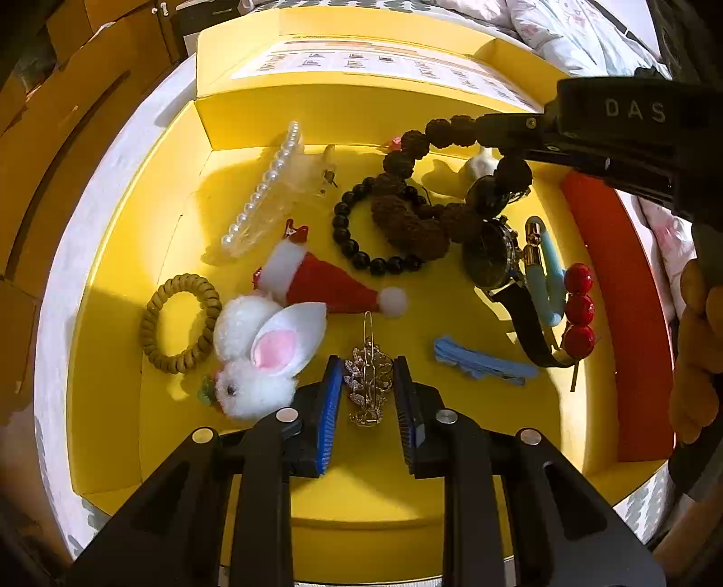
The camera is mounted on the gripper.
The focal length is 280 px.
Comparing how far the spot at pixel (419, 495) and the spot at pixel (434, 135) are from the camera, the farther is the spot at pixel (434, 135).
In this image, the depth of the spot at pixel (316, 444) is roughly 7.0 centimetres.
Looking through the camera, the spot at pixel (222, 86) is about 14.5 centimetres away.
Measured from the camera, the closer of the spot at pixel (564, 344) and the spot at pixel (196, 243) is the spot at pixel (564, 344).
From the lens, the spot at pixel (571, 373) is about 13.5 centimetres away.
